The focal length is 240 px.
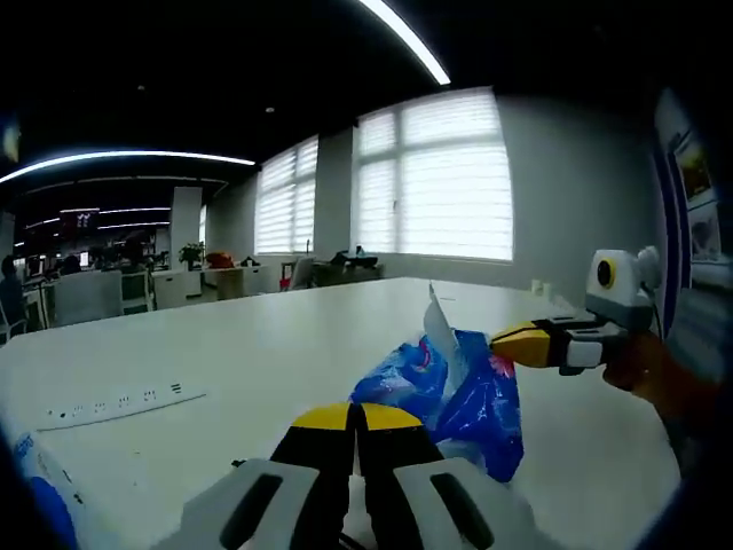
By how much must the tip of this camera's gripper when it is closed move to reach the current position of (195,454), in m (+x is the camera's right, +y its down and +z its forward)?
(-0.153, 0.101, 0.020)

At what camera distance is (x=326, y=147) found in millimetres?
3043

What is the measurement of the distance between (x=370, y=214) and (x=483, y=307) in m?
2.132

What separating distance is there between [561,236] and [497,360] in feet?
6.577

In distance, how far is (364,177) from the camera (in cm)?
267.0

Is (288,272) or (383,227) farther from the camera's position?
(288,272)

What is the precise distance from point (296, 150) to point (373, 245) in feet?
7.951

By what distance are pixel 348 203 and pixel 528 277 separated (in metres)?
2.163

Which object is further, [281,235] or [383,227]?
[281,235]

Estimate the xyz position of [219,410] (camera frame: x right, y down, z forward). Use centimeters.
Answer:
(-16.7, 14.0, 22.0)

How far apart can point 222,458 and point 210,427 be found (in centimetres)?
5.1

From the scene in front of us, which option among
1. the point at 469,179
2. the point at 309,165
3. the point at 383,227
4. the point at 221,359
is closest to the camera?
the point at 221,359

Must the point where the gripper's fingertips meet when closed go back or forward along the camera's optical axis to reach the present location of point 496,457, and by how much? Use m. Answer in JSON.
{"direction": "back", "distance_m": 0.035}

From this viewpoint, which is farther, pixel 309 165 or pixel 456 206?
pixel 309 165

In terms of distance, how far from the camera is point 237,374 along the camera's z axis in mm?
312

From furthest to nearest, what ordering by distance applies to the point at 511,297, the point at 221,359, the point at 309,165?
the point at 309,165 → the point at 511,297 → the point at 221,359

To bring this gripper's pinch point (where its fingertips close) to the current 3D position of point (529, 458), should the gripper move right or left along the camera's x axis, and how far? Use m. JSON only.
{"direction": "right", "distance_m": 0.156}

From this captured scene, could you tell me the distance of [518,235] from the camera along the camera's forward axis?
5.499ft

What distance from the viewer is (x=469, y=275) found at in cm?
200.1

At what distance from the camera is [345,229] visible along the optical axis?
292.0 centimetres

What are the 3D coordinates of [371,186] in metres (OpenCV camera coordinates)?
(0.093, -1.183, 2.617)

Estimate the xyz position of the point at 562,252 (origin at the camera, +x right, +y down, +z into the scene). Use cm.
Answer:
(158.2, -29.3, 143.2)

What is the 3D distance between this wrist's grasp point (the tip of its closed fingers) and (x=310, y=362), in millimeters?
272

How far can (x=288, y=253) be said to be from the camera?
3.801 meters

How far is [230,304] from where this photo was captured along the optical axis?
773 mm

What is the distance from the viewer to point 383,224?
256.2 centimetres

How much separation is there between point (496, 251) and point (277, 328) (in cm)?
189.2
